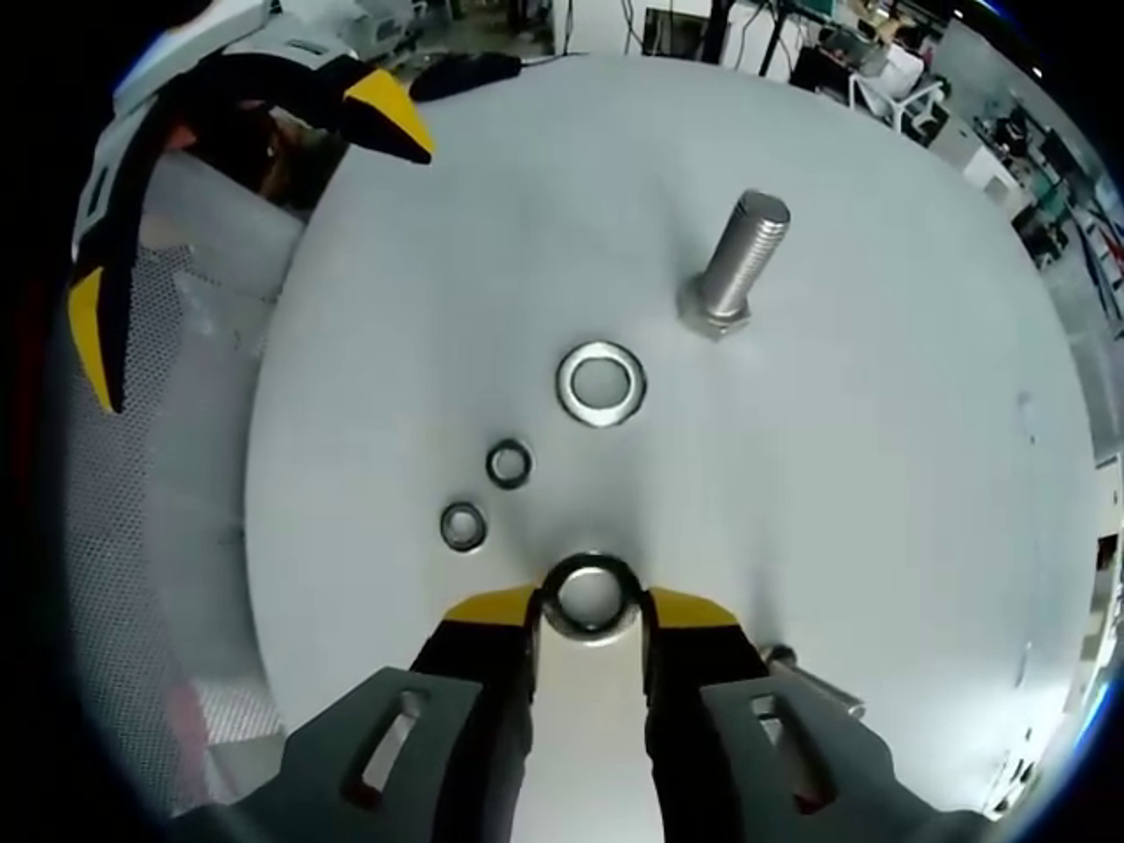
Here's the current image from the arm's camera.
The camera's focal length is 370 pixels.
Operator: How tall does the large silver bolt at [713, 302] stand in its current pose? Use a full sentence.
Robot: The large silver bolt at [713, 302] rises 6.6 cm from the table.
